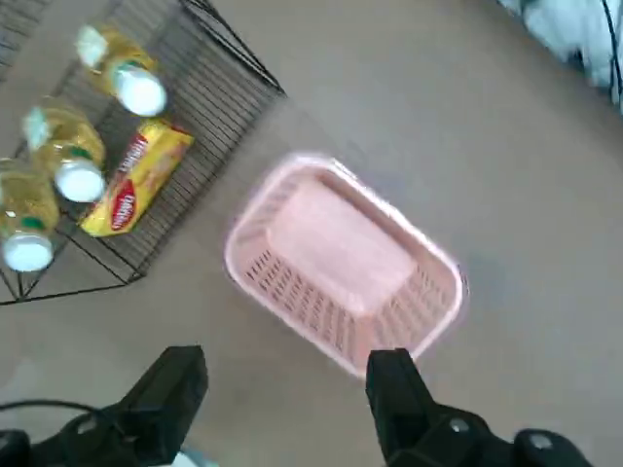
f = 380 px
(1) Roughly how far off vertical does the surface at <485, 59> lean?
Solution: ~90°
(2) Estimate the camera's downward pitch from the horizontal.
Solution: ~82°
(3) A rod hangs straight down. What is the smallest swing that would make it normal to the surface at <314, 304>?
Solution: ~85°
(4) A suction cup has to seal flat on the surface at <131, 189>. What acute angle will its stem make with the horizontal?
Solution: ~13°
